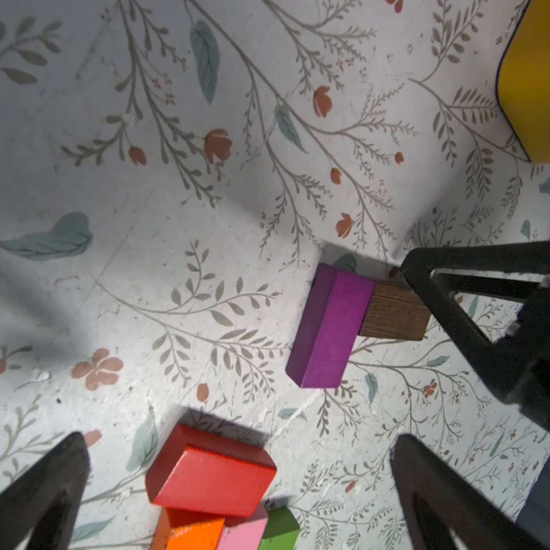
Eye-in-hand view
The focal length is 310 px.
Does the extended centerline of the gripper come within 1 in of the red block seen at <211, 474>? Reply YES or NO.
NO
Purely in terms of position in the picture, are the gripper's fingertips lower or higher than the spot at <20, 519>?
higher
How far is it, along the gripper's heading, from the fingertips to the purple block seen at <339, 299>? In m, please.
0.067 m
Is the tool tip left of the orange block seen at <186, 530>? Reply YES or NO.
NO
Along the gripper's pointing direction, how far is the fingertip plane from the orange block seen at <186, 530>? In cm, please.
1.6 cm
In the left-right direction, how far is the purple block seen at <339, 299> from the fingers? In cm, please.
right by 4.7 cm
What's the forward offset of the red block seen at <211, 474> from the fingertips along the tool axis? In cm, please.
2.5 cm
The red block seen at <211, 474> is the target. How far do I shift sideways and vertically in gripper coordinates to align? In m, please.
left by 0.014 m, down by 0.052 m
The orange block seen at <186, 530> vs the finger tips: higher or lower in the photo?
lower
